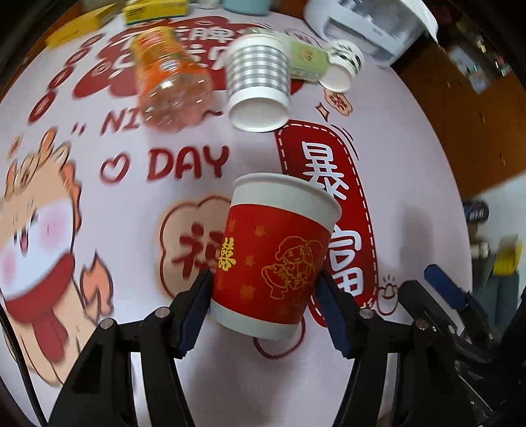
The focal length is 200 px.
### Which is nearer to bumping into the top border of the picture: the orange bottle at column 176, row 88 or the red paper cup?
the orange bottle

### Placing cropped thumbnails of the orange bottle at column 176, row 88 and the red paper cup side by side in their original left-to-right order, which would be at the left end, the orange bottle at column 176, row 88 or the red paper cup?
the orange bottle

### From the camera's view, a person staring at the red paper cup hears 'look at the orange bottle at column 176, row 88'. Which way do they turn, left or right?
left

